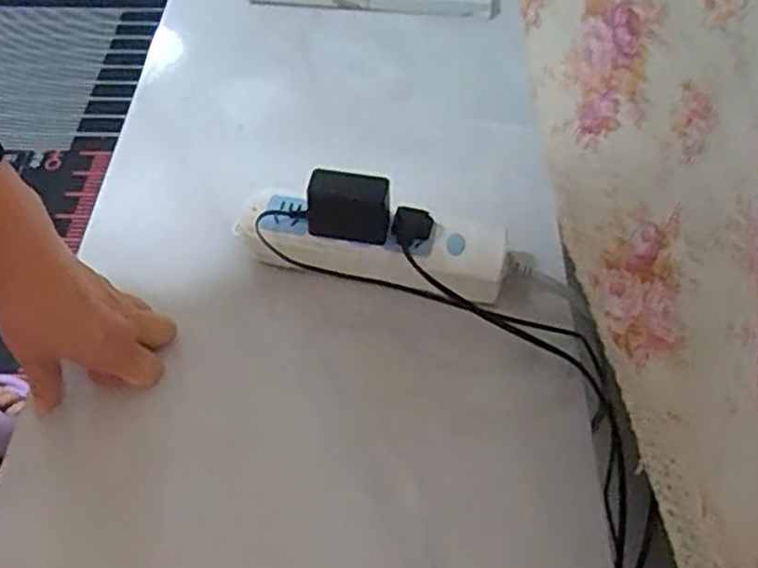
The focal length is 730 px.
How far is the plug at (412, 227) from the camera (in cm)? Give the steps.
Endpoints: (391, 227), (433, 227)
True size ≈ 2.9 cm
Apparent size = 433 - 391 = 42 px
Distance = focal length · true size / apparent size = 730 · 2.9 / 42 = 50.4 cm
